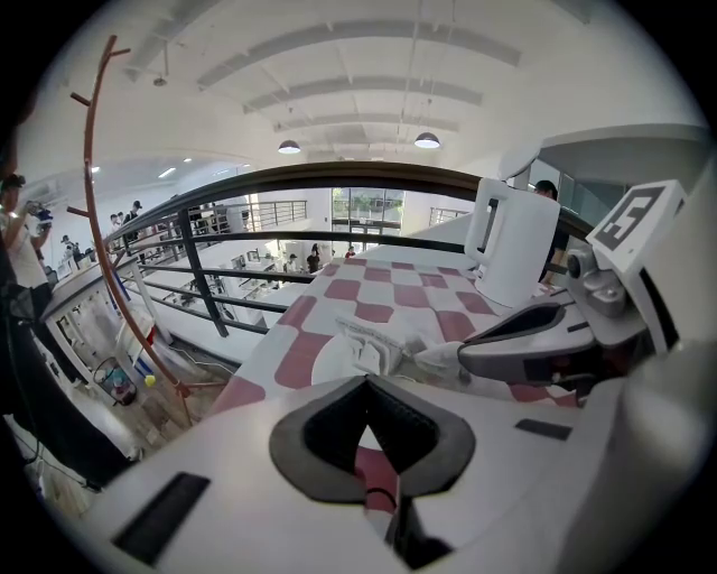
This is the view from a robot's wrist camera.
estimated depth of the point at column 275, row 379 = 6.3 inches
depth at the point at column 491, row 308 = 11.5 inches
the point at column 255, row 153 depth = 142.8 inches
camera-nearest of the point at column 257, row 274 and the point at column 373, row 353 = the point at column 373, row 353
the point at column 385, row 312 range from camera = 10.9 inches
depth of the point at column 472, row 276 = 17.2 inches
